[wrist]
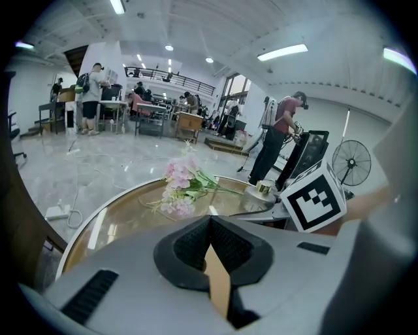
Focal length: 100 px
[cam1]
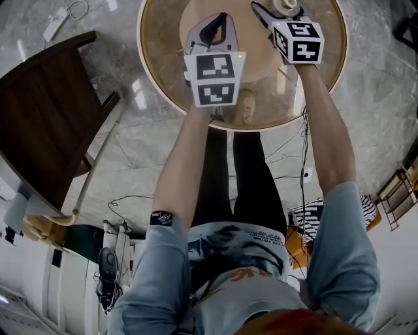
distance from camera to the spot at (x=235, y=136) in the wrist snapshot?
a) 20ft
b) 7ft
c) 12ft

c) 12ft

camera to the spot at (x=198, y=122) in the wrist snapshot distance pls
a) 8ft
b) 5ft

a) 8ft

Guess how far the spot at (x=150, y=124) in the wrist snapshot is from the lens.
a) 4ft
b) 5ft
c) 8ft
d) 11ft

c) 8ft

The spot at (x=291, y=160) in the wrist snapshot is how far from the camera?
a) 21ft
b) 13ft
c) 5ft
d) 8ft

c) 5ft

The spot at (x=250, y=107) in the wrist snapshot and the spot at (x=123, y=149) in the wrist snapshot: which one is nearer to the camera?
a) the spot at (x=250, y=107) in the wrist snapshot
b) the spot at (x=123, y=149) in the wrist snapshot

b) the spot at (x=123, y=149) in the wrist snapshot

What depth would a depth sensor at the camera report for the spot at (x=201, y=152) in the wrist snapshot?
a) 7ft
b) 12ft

a) 7ft

